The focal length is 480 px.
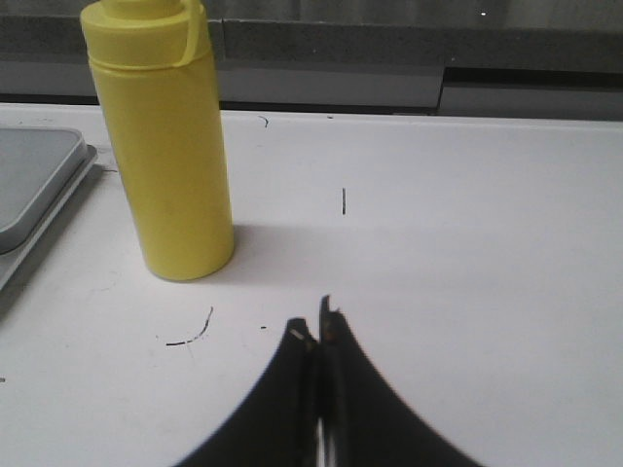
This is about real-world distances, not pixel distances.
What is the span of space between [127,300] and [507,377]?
0.23 metres

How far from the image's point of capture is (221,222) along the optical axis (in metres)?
0.31

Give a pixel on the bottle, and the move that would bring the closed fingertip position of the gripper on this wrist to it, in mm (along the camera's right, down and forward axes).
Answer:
[168,147], offset (-78, -72, 142)

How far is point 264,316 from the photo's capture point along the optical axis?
298 mm

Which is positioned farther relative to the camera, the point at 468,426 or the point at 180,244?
the point at 180,244

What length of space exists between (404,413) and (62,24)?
52.3 centimetres

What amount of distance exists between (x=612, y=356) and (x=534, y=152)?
0.24m

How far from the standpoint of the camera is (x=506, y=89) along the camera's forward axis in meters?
0.51

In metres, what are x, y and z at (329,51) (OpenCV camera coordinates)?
(0.021, -0.171, 0.480)

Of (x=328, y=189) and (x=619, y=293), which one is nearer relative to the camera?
(x=619, y=293)

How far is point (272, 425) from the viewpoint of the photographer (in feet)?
0.23

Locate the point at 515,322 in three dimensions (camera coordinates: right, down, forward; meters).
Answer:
(0.127, 0.062, 0.297)

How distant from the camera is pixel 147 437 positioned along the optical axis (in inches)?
9.29

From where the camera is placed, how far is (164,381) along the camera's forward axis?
10.25 inches

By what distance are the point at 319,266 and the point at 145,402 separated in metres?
0.14

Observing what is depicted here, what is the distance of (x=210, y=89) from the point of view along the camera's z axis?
0.26 meters

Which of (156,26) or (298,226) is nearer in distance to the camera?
(156,26)

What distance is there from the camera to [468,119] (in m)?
0.52
